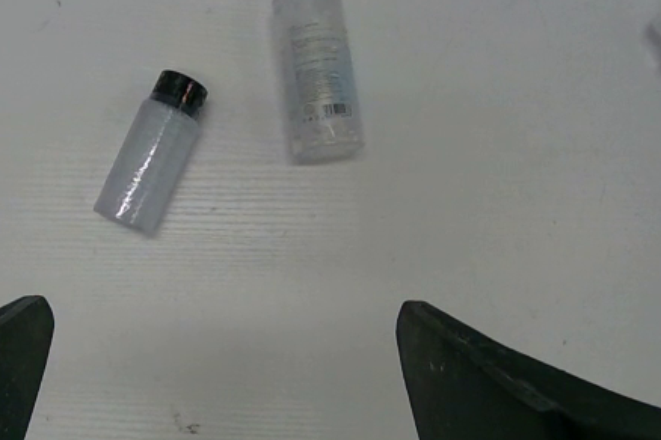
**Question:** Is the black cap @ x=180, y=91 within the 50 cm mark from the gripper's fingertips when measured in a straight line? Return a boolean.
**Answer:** True

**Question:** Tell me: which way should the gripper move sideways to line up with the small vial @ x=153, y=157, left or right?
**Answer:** Left.

